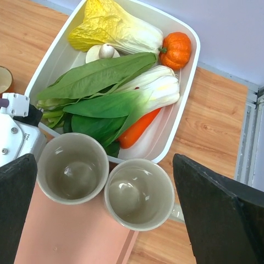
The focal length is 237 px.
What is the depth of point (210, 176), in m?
0.100
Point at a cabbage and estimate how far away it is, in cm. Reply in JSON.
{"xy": [119, 25], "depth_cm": 48.2}
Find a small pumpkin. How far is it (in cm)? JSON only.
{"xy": [176, 49], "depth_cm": 49.5}
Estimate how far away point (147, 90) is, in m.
0.444
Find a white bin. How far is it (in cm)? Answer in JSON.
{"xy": [57, 55], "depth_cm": 47.5}
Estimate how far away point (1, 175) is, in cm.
10.2
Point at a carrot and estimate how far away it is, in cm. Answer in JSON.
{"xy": [139, 128], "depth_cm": 46.2}
